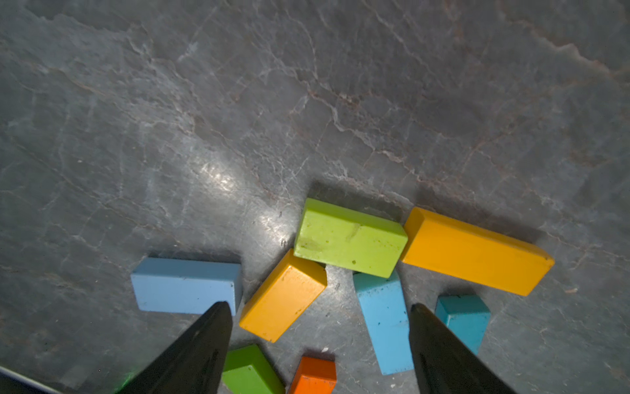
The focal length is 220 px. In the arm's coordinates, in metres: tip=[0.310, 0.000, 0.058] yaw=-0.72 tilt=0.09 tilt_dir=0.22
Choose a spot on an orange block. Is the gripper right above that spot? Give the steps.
Orange block: pixel (316, 375)
Where the gripper would land: (314, 260)
Error right in the picture ≈ -0.001 m
Error up in the picture ≈ -0.106 m
Picture right, in the arm's axes = (cos(yaw), sin(yaw)) = (cos(-0.72), sin(-0.72)) = (0.752, -0.659)
Picture up, in the arm's axes = (-sin(yaw), cos(yaw)) = (0.659, 0.752)
Move = error right × picture right + error up × picture up = -0.001 × (0.752, -0.659) + (-0.106) × (0.659, 0.752) = (-0.071, -0.079) m
Goal = tip + move = (0.310, 0.000) + (-0.071, -0.079) = (0.239, -0.079) m
Length of the move = √((-0.071)² + (-0.079)²) = 0.106 m
Lined up (within 0.02 m)? 0.106 ≥ 0.02, so no
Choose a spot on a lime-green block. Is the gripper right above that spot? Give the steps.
Lime-green block: pixel (346, 238)
Where the gripper would land: (314, 260)
Error right in the picture ≈ 0.017 m
Error up in the picture ≈ 0.014 m
Picture right, in the arm's axes = (cos(yaw), sin(yaw)) = (cos(-0.72), sin(-0.72)) = (0.752, -0.659)
Picture up, in the arm's axes = (-sin(yaw), cos(yaw)) = (0.659, 0.752)
Move = error right × picture right + error up × picture up = 0.017 × (0.752, -0.659) + 0.014 × (0.659, 0.752) = (0.022, -0.001) m
Goal = tip + move = (0.310, 0.000) + (0.022, -0.001) = (0.332, -0.001) m
Length of the move = √(0.022² + (-0.001)²) = 0.022 m
Lined up (within 0.02 m)? 0.022 ≥ 0.02, so no
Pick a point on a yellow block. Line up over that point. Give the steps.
Yellow block: pixel (453, 248)
Where the gripper would land: (314, 260)
Error right in the picture ≈ 0.080 m
Error up in the picture ≈ 0.006 m
Picture right, in the arm's axes = (cos(yaw), sin(yaw)) = (cos(-0.72), sin(-0.72)) = (0.752, -0.659)
Picture up, in the arm's axes = (-sin(yaw), cos(yaw)) = (0.659, 0.752)
Move = error right × picture right + error up × picture up = 0.080 × (0.752, -0.659) + 0.006 × (0.659, 0.752) = (0.064, -0.048) m
Goal = tip + move = (0.310, 0.000) + (0.064, -0.048) = (0.374, -0.048) m
Length of the move = √(0.064² + (-0.048)²) = 0.080 m
Lined up before the move (within 0.02 m)? 0.080 ≥ 0.02, so no
